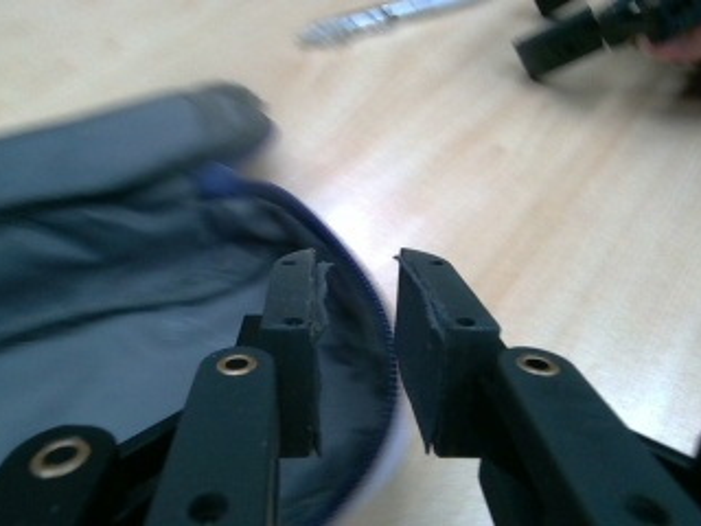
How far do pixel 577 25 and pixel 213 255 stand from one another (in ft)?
0.709

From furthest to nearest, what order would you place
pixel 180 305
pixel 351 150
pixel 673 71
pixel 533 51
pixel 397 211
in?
1. pixel 673 71
2. pixel 533 51
3. pixel 351 150
4. pixel 397 211
5. pixel 180 305

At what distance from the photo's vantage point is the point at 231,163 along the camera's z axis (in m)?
0.204

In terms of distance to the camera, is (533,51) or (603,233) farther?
(533,51)

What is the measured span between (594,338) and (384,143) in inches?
5.00

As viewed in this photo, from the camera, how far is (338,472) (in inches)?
5.19

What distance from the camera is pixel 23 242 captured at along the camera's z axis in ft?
0.516

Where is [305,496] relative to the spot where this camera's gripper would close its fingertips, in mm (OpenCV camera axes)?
(-12, 54, 11)

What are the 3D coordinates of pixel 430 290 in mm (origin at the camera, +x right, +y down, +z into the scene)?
(14, 5, 88)

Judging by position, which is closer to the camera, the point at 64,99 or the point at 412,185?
the point at 412,185

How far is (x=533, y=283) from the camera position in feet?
0.634

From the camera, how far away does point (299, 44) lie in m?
0.290

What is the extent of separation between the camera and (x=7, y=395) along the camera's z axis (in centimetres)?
14.9

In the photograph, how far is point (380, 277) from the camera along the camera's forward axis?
0.625ft

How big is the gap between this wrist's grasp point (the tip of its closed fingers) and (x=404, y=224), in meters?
0.099

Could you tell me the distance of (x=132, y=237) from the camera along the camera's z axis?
0.172m

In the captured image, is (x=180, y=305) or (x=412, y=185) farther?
(x=412, y=185)

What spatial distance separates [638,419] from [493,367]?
0.394 ft

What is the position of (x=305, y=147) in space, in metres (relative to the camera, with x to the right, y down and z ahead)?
(-0.022, -0.057, 0.234)

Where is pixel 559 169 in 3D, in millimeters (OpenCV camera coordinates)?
(99, -44, 235)

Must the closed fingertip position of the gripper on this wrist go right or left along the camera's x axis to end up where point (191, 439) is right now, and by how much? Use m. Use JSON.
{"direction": "left", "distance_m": 0.019}

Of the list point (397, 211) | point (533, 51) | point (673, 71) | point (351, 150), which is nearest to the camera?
point (397, 211)

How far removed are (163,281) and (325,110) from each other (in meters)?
0.129

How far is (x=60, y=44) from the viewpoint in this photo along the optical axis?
27.8cm

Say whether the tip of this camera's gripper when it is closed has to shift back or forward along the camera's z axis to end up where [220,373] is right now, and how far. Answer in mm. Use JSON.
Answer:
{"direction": "back", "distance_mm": 48}

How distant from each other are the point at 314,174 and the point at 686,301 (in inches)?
6.29

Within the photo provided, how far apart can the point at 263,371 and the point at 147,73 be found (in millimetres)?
255
